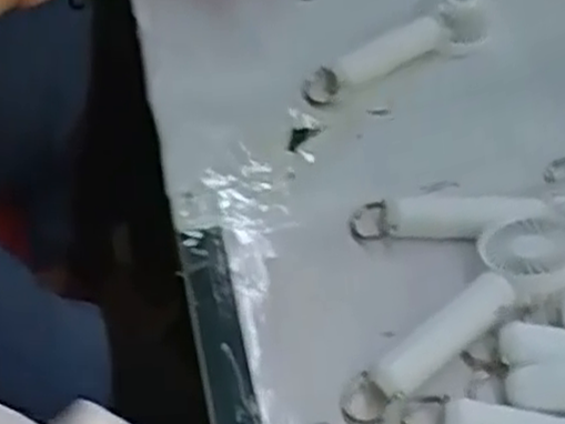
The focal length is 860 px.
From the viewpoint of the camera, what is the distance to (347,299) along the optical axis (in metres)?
0.488

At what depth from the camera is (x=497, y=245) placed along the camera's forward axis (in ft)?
1.605

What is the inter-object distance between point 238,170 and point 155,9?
0.201 metres

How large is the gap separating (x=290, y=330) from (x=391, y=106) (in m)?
0.204

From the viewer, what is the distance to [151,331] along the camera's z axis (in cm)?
107.3

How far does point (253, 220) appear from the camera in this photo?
518mm

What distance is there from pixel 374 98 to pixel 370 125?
0.101ft

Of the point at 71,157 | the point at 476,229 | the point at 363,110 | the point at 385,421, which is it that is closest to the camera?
the point at 385,421

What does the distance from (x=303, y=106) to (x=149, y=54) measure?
0.159 m

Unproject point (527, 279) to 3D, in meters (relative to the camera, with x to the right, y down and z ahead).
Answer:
(0.133, 0.036, 0.460)

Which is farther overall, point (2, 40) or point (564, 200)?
point (2, 40)

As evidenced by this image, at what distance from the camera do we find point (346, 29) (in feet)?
2.298

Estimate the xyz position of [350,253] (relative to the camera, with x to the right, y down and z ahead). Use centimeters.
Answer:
(4.0, 2.5, 50.8)

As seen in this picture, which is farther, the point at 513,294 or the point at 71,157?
the point at 71,157

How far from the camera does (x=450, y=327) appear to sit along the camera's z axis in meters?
0.451

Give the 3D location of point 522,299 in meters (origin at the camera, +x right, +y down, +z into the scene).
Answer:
(0.132, 0.048, 0.467)

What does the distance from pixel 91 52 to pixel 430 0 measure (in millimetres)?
302

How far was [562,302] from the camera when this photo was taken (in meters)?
0.469

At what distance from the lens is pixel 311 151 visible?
0.561 m

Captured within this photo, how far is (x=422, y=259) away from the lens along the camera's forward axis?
19.58 inches

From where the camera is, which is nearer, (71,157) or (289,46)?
(289,46)

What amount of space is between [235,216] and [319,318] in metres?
0.084

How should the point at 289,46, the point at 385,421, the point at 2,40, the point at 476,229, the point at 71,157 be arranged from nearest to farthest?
the point at 385,421 < the point at 476,229 < the point at 289,46 < the point at 2,40 < the point at 71,157
